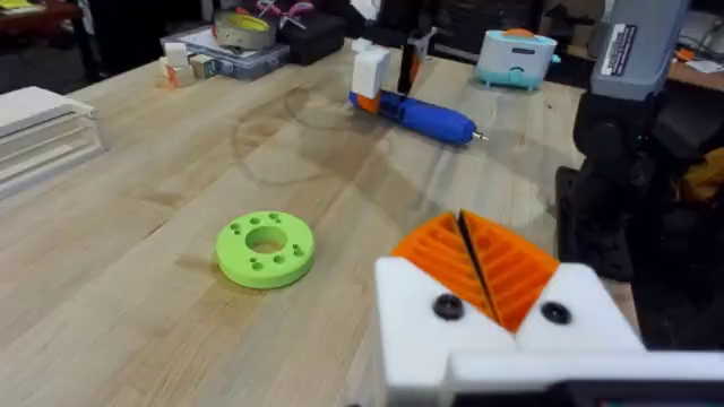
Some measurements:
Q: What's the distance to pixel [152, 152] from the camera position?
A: 50.4 cm
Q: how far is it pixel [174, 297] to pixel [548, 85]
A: 81.3 cm
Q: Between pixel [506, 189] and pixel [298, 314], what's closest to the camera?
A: pixel [298, 314]
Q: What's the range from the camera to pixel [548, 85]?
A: 84.9 cm
